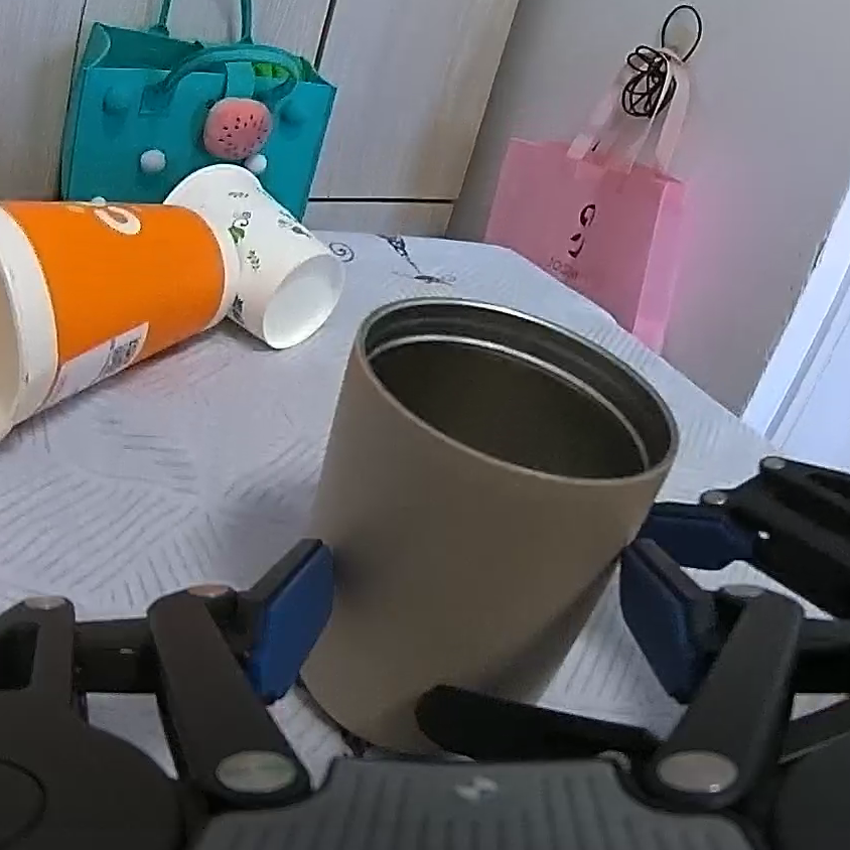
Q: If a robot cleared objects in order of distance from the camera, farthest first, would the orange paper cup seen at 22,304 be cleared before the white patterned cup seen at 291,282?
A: no
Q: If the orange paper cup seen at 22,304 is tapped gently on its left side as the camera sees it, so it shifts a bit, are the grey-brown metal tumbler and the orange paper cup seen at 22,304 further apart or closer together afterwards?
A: closer together
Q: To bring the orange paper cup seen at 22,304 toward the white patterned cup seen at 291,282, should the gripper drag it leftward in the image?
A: no
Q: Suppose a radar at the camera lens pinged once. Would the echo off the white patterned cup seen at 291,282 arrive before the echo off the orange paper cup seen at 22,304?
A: no
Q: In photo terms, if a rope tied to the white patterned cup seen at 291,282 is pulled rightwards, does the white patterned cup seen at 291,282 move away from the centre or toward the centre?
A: toward the centre
